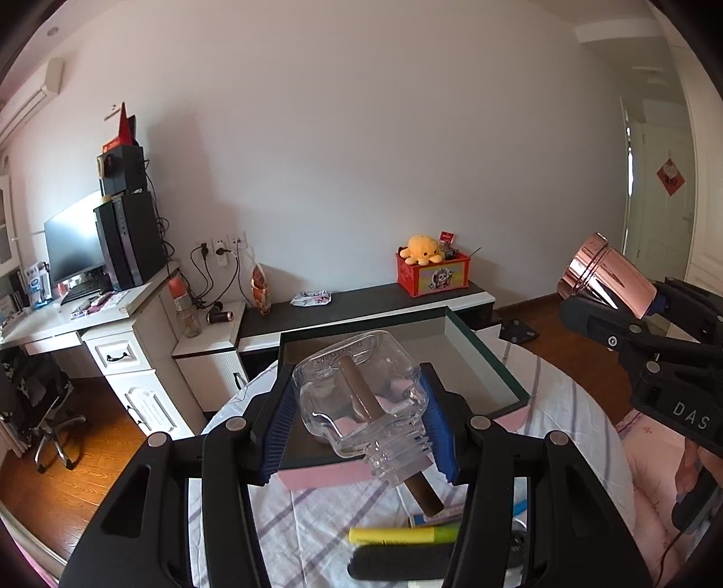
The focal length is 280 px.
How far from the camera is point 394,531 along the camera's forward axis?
0.181 meters

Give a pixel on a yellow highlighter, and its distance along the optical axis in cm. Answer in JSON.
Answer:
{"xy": [402, 534], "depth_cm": 17.5}

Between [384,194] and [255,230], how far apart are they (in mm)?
647

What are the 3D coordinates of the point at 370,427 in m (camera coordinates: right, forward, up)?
(0.005, 0.084, -0.042)

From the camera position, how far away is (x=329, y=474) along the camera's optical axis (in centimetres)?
23.3

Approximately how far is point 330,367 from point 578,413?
37.3 cm

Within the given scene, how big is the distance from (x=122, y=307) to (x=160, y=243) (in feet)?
1.523

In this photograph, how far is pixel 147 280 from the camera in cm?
90.3

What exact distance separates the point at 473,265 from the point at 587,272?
1596mm

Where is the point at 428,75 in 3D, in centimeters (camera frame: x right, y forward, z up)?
(38.2, 107.2, 115.9)

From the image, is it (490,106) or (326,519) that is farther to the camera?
(490,106)

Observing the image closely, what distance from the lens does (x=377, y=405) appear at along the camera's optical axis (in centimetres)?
8.9

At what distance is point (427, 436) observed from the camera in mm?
89

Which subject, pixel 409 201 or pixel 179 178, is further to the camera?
pixel 409 201

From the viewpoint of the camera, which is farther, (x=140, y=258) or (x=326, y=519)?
(x=140, y=258)

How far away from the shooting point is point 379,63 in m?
1.008

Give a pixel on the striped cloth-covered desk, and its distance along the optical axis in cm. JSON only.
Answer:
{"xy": [574, 421], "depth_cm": 25.3}

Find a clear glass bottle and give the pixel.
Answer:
(361, 394)

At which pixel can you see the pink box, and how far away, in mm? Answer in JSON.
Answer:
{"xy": [479, 362], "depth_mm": 363}

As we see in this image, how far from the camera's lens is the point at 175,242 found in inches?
44.82

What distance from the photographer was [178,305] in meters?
0.980
